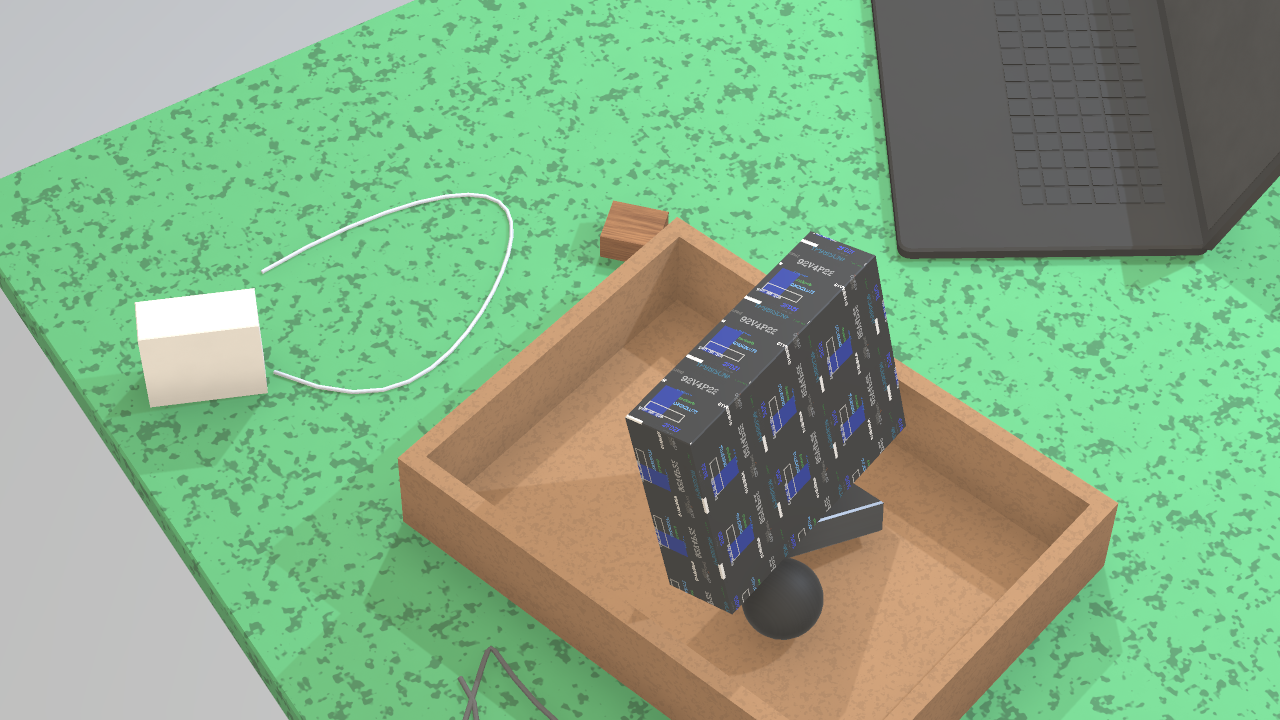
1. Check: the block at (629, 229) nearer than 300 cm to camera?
yes
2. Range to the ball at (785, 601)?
approximately 202 cm
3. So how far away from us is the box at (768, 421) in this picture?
approximately 195 cm
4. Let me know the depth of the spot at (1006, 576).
approximately 209 cm
